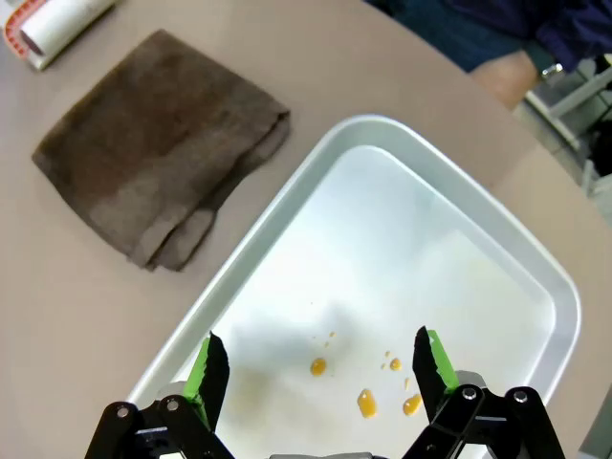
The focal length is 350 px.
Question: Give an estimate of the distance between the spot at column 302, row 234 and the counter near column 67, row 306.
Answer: Approx. 19.3 centimeters

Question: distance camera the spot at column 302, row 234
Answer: Approx. 25.5 centimeters

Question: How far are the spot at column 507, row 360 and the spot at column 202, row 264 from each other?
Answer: Approx. 26.9 centimeters

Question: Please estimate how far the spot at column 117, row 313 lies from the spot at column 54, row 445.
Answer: Approx. 14.2 centimeters

